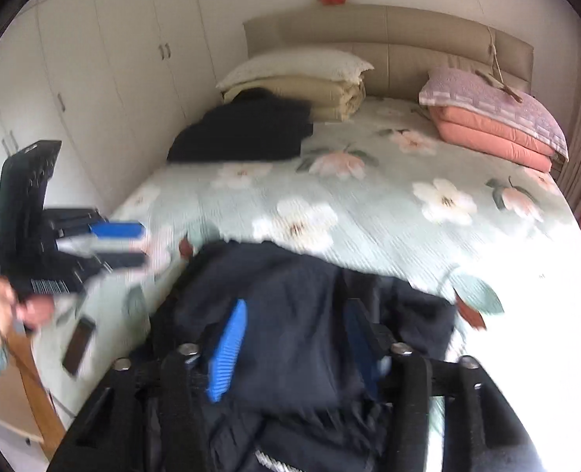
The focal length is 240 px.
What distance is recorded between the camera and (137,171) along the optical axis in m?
1.379

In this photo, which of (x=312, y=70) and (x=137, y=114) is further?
(x=137, y=114)

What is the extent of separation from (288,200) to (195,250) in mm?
233

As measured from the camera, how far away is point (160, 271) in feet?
1.394

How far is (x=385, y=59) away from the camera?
97.3 cm

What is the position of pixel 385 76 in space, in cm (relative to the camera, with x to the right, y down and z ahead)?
(51.9, -89.8, 104.4)

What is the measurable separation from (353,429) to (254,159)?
694 millimetres

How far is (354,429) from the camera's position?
201 mm

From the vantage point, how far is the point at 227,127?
28.02 inches

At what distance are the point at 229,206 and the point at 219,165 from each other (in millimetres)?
225

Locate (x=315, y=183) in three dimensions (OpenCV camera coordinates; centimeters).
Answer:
(6.0, -12.7, 57.1)

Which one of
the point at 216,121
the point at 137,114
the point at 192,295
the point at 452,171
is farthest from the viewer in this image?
the point at 137,114

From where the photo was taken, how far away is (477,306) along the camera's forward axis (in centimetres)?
30.1

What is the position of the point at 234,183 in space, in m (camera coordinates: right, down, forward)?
(-0.147, -0.137, 0.610)

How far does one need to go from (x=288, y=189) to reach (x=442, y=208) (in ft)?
1.207

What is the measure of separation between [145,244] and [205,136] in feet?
1.421

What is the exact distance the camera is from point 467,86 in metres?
0.588

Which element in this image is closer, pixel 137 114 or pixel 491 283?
pixel 491 283

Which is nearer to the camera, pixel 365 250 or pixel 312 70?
pixel 365 250

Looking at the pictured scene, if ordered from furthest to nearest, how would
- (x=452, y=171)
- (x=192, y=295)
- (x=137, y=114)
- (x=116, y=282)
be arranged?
(x=137, y=114)
(x=452, y=171)
(x=116, y=282)
(x=192, y=295)

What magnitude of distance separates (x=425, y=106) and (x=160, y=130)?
1717mm

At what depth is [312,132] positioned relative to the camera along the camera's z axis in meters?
0.800

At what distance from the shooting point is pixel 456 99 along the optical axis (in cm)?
61.5
